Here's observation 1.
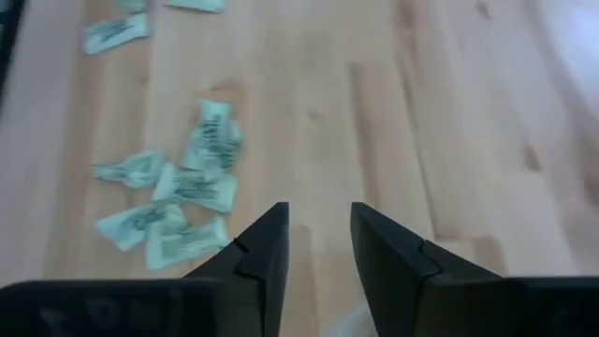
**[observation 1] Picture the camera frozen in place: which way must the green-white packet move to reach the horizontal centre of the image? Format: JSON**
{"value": "right"}

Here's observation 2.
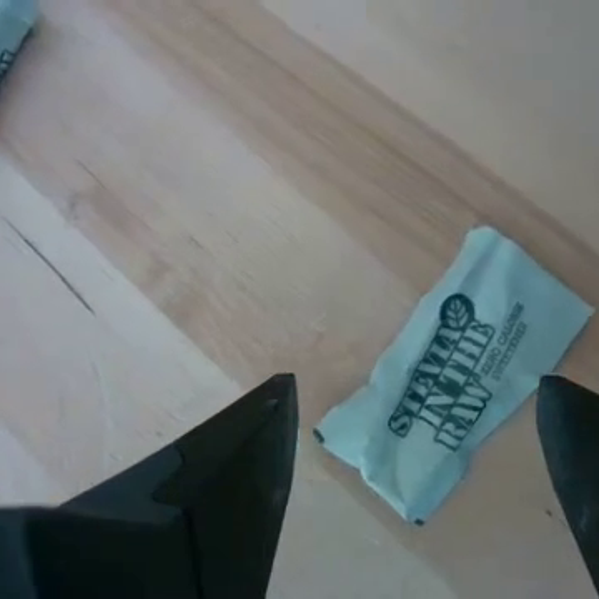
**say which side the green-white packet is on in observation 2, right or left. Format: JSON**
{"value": "right"}

